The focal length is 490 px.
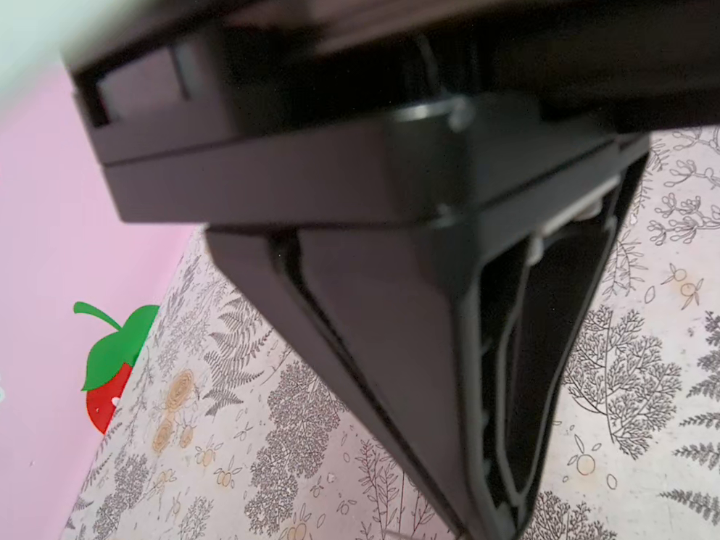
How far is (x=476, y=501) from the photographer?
3.06 inches

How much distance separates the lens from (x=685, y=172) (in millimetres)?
251

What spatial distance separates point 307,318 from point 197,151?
0.078 feet

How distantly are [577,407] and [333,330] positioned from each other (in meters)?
0.204

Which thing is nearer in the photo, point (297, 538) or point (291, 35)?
point (291, 35)

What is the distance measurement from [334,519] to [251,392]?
0.483ft

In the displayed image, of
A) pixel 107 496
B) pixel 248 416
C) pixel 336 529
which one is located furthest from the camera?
pixel 107 496

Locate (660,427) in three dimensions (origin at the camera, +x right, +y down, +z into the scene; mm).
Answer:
(137, 67, 200)

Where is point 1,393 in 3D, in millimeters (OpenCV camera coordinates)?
(-348, 117, 533)

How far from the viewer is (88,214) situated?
0.616 meters

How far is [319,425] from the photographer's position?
0.345 metres

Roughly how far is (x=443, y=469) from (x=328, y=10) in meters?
0.061

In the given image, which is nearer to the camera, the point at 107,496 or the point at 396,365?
the point at 396,365

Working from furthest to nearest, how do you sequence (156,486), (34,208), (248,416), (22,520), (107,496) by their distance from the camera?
1. (34,208)
2. (22,520)
3. (107,496)
4. (156,486)
5. (248,416)

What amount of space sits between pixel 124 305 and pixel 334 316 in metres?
0.626

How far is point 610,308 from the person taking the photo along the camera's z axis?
0.796ft

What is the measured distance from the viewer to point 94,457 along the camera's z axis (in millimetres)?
542

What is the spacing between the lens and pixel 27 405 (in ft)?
1.790

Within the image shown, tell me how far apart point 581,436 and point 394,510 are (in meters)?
0.115

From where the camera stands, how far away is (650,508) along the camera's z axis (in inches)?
7.37

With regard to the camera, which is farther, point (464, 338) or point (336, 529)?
point (336, 529)

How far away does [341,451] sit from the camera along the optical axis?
32.1cm

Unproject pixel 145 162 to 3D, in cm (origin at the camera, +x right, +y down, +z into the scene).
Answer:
(-3.0, -1.4, 7.6)
